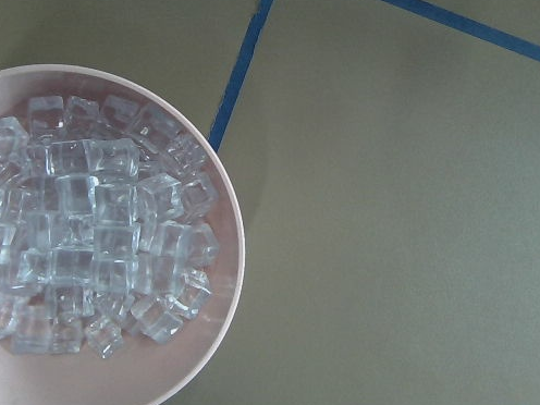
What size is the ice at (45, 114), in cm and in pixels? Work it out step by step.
Real size ≈ 2.5 cm
Endpoints: (44, 97), (47, 138)
Size in the image = √((47 - 44)² + (138 - 97)²) = 41 px
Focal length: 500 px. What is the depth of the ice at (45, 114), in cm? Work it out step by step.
Depth = focal length × real size / size in the image = 500 × 2.5 / 41 = 30.5 cm
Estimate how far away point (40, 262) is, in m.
0.311
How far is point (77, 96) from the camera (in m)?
0.310
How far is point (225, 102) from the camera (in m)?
0.361
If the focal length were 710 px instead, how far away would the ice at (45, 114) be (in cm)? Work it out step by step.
Depth = focal length × real size / size in the image = 710 × 2.5 / 41 = 43.3 cm
